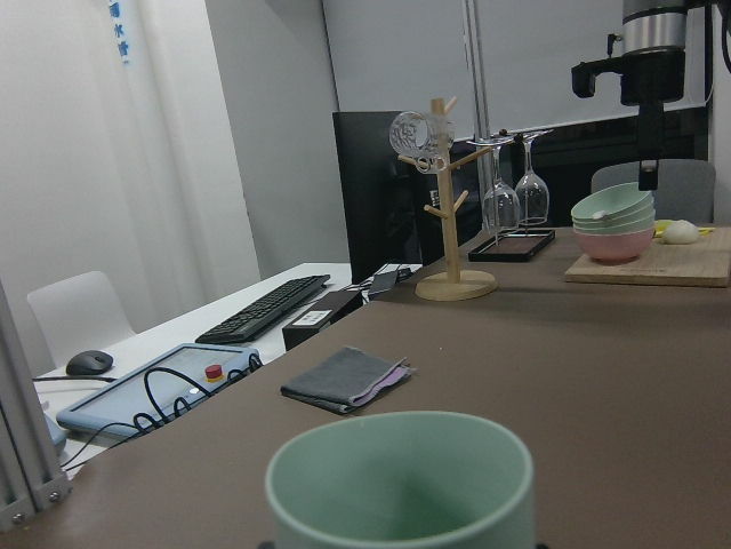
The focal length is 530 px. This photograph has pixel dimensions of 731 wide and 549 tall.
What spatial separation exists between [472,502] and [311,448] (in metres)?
0.05

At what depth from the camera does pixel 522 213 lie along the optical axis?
1207mm

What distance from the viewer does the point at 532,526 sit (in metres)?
0.14

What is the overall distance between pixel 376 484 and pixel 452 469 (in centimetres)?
2.5

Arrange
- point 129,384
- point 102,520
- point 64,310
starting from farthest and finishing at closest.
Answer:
point 64,310, point 129,384, point 102,520

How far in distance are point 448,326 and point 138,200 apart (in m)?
2.23

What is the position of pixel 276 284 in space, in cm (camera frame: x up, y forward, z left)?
(-2.0, 165.4, 27.8)

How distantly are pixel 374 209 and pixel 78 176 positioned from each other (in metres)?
1.88

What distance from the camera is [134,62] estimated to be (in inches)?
96.43

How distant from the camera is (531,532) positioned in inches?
5.30

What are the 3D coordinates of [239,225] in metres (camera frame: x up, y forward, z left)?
(0.240, 2.468, 0.589)

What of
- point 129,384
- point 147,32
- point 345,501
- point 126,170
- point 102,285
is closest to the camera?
point 345,501

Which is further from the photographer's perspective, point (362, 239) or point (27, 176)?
point (27, 176)

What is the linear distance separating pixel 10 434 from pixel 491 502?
48.9cm

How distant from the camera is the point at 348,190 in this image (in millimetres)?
992

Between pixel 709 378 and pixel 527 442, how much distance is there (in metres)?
0.23

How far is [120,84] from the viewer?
249.0 centimetres

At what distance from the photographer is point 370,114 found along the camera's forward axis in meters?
1.08

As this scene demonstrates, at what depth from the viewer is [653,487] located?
1.363ft

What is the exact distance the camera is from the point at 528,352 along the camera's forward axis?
681 millimetres

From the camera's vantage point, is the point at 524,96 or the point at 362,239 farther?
the point at 524,96

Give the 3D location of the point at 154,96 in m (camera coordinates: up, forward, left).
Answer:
(0.839, 2.462, 0.980)

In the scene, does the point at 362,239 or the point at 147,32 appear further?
the point at 147,32
